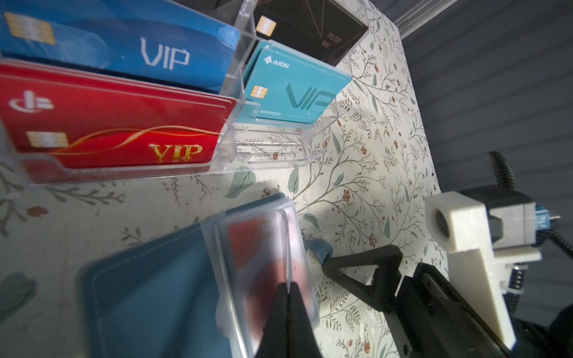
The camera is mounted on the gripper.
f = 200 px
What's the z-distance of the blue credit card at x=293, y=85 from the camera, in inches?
~5.8 inches
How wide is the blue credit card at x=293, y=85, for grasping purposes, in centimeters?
~5.2 centimeters
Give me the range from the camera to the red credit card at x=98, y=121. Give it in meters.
~0.092 meters
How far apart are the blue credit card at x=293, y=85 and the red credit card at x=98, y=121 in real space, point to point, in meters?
~0.113 meters
